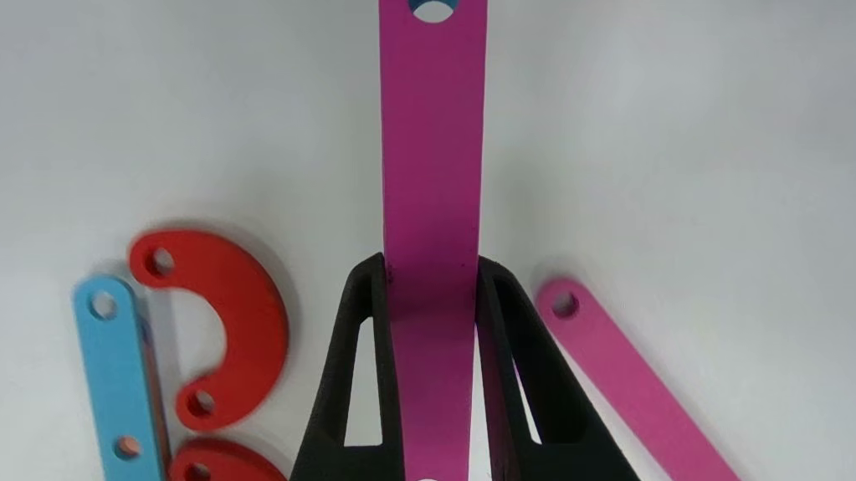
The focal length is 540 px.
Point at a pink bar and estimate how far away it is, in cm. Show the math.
Pixel: (431, 167)
Edge pixels: (385, 260), (478, 260)
Size in the image = 478 - 385 = 93 px
Physical size ~ 2.0 cm
Distance = focal length * physical size / size in the image = 540 * 2.0 / 93 = 11.6 cm
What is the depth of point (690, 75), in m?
0.168
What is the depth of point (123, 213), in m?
0.182
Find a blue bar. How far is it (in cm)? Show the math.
Pixel: (123, 427)
Edge pixels: (97, 438), (158, 427)
Size in the image = sqrt((158 - 97)**2 + (438 - 427)**2) = 62 px
Physical size ~ 2.2 cm
Distance = focal length * physical size / size in the image = 540 * 2.2 / 62 = 19.2 cm
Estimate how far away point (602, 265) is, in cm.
18.0
